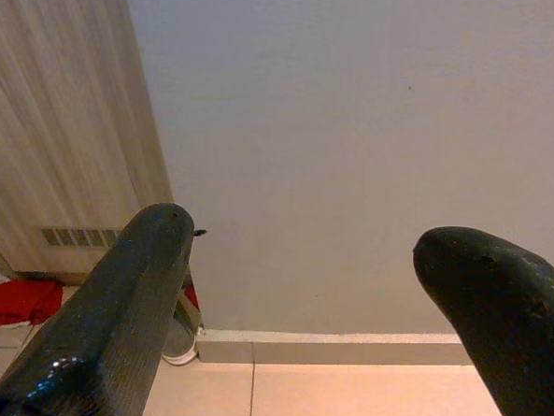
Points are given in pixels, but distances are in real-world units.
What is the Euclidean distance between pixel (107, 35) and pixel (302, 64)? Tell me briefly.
Around 0.321 metres, point to point.
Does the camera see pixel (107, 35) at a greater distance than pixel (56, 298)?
No
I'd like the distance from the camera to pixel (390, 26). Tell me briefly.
That's 0.390 metres.
